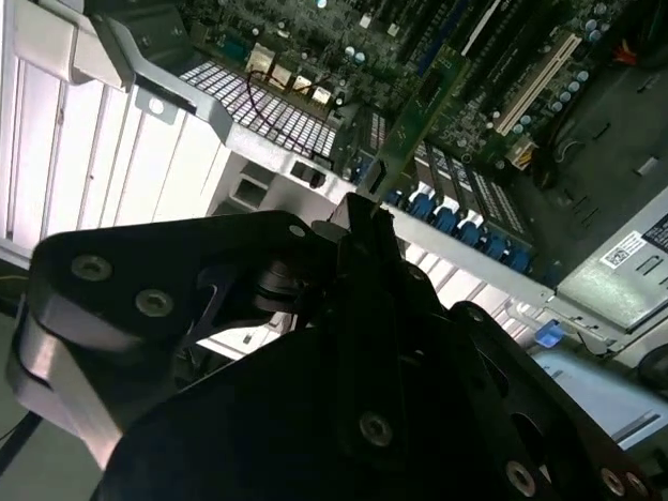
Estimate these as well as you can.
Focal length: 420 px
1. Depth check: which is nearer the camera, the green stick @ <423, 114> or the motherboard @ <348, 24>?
The green stick.
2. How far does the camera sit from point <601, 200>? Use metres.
Estimated at 0.271m.
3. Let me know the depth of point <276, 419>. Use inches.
I'd estimate 2.6in.
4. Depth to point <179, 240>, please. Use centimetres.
Somewhere near 8.8cm.
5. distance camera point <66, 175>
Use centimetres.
It's roughly 45.9cm from the lens.
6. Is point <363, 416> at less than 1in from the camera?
nope
